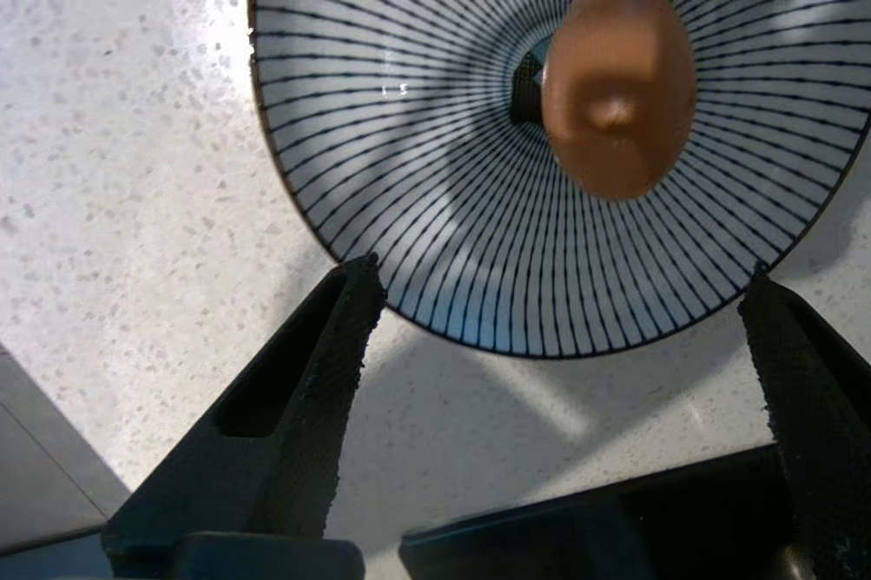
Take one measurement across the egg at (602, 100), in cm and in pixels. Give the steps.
Actual size: about 4.2 cm
Endpoints: (540, 100), (696, 100)
Apparent size = 696 - 540 = 156 px
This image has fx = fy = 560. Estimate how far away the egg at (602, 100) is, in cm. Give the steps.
Distance = focal length * actual size / apparent size = 560 * 4.2 / 156 = 15.1 cm
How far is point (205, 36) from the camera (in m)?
0.167
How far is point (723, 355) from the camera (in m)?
0.253
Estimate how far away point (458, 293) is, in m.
0.200
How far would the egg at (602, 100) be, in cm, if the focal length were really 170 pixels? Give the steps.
Distance = focal length * actual size / apparent size = 170 * 4.2 / 156 = 4.6 cm
